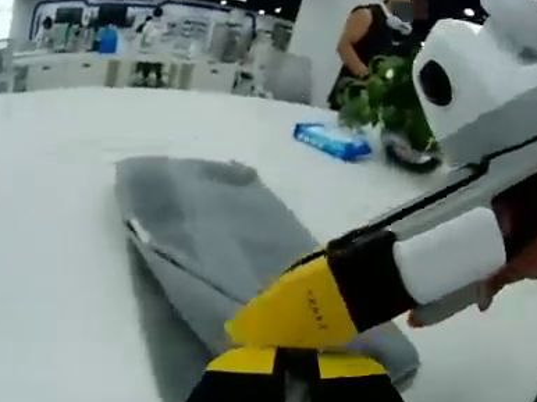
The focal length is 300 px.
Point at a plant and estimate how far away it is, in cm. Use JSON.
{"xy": [383, 99], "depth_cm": 63.7}
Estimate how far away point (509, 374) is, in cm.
20.0
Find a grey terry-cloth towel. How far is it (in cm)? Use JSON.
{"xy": [210, 230], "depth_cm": 24.9}
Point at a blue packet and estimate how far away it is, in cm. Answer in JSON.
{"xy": [342, 146], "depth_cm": 61.2}
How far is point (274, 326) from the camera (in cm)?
10.1
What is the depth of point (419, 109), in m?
0.59
